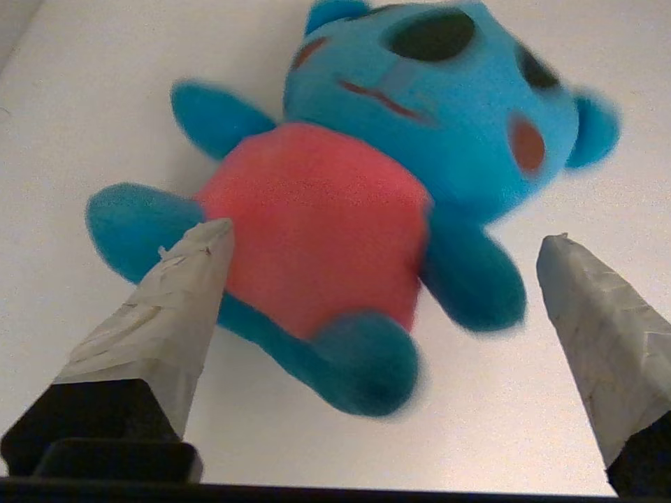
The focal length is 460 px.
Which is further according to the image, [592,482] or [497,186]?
[592,482]

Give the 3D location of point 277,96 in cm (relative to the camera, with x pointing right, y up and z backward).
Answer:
(-2.9, 7.9, -23.3)

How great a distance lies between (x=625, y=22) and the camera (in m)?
0.309

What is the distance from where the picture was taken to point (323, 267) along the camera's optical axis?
0.134 meters

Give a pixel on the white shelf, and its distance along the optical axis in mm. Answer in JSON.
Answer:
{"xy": [667, 140], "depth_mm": 279}

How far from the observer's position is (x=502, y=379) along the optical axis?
208 mm

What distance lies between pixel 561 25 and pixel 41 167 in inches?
12.29

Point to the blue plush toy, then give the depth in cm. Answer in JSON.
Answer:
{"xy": [379, 195], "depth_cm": 13.7}

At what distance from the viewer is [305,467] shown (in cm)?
18.2

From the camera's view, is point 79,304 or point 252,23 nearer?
point 79,304

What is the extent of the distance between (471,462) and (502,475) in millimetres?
15

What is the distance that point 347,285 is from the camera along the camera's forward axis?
0.133m

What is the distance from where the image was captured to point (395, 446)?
19.0 centimetres

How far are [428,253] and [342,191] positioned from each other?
0.105 ft

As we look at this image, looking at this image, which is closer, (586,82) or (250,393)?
(250,393)

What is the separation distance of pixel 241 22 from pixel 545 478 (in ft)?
0.886

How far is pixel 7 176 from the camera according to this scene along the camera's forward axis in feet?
0.636

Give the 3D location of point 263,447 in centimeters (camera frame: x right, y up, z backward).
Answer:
(-2.9, -7.9, -18.1)

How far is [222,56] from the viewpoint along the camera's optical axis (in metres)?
0.233
